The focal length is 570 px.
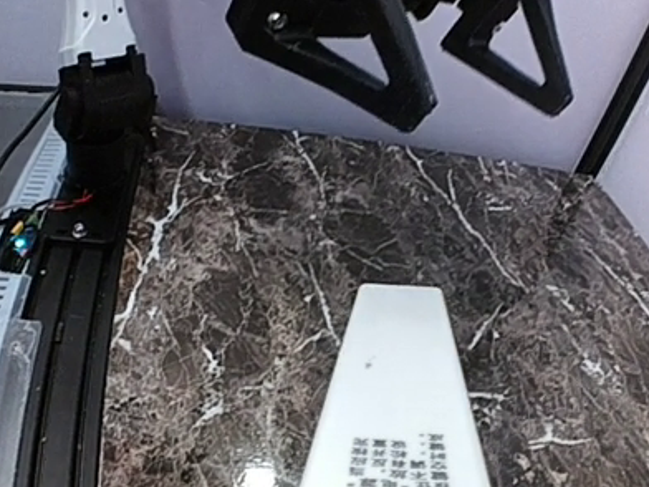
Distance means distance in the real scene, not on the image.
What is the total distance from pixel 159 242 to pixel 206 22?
31.2cm

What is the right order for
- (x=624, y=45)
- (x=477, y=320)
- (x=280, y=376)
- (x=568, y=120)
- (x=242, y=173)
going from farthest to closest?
(x=568, y=120) > (x=624, y=45) > (x=242, y=173) > (x=477, y=320) > (x=280, y=376)

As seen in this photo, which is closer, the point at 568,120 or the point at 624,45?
the point at 624,45

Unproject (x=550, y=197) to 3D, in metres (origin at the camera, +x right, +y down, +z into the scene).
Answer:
(0.330, -0.068, 0.785)

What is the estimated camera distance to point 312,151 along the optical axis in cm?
72.4

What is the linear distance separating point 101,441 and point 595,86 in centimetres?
86.2

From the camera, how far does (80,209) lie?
0.53 meters

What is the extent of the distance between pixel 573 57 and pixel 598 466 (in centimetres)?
62.7

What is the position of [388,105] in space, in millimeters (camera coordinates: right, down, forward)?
(20, -44, 175)

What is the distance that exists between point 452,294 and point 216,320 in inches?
9.57

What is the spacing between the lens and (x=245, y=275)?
52.7 cm

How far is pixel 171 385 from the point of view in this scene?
419 millimetres

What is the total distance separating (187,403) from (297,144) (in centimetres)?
41.0

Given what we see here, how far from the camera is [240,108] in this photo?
764 millimetres

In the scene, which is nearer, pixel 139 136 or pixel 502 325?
pixel 502 325

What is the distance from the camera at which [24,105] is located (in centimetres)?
65.7

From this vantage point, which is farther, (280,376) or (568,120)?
(568,120)

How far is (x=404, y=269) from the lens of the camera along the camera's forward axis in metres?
0.59

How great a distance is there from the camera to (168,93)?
0.73 metres

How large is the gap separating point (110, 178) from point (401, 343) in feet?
1.60

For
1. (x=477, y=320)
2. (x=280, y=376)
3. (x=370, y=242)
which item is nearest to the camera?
(x=280, y=376)

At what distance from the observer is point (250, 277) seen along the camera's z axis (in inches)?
20.71

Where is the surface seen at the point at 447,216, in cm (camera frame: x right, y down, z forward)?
(15.0, -3.4, 68.1)
